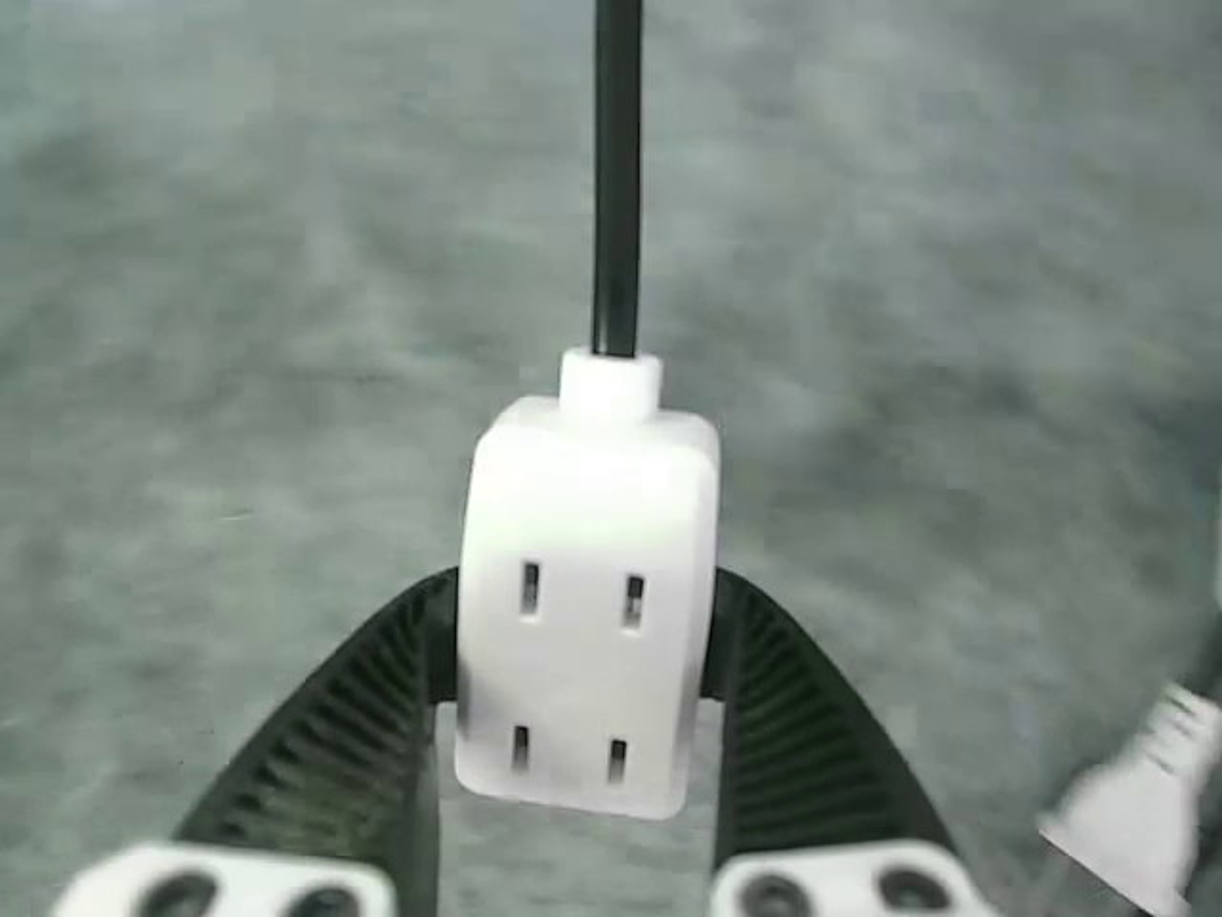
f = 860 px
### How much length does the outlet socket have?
~58 millimetres.

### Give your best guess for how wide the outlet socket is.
~31 millimetres.

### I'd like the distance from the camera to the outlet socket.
~102 millimetres.

